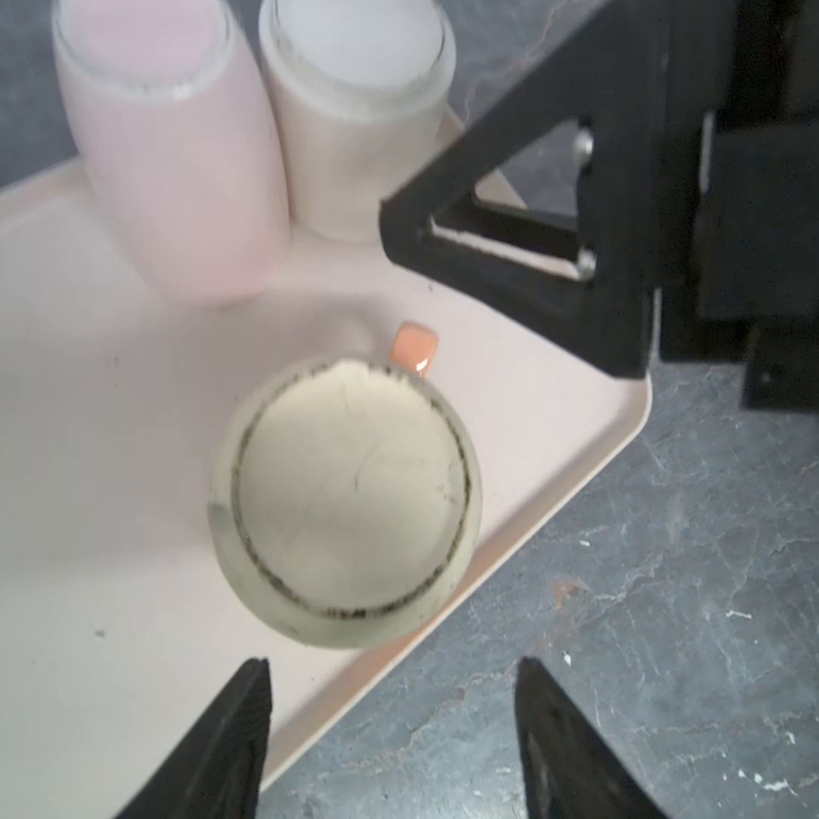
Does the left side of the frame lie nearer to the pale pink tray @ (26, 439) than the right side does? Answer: Yes
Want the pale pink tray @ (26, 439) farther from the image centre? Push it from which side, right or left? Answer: Right
